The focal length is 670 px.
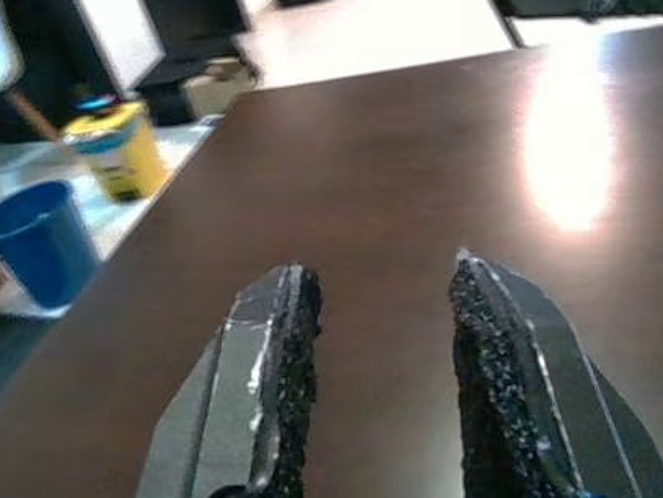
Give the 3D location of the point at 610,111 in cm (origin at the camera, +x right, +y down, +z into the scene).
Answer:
(21.7, -10.8, 51.9)

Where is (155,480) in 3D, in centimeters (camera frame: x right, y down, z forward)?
(-1.9, 2.4, 7.1)

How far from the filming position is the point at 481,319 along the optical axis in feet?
0.303

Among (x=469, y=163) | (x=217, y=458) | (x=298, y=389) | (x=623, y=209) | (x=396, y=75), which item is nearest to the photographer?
(x=217, y=458)

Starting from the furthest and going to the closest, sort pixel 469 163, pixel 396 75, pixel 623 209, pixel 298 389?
pixel 396 75 > pixel 469 163 > pixel 623 209 > pixel 298 389

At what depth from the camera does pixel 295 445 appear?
0.277 feet

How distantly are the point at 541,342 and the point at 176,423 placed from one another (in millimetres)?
45

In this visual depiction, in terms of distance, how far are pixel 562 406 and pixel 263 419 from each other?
0.033m

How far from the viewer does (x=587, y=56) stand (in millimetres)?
601

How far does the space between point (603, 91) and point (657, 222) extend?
179 millimetres

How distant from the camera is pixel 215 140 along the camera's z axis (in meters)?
0.696

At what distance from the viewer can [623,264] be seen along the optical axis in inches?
15.22

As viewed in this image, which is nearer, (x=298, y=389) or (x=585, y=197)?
(x=298, y=389)

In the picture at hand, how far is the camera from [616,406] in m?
0.076

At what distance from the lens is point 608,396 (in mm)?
77

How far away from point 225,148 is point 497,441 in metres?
0.621

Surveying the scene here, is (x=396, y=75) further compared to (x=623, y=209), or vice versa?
(x=396, y=75)

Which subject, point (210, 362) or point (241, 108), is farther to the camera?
point (241, 108)

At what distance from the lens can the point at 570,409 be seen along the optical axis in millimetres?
75

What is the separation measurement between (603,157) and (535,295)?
16.63 inches

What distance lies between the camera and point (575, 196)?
0.449 metres

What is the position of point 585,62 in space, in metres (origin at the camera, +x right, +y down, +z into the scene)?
(0.228, -0.168, 0.593)

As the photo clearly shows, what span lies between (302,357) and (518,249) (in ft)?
1.138
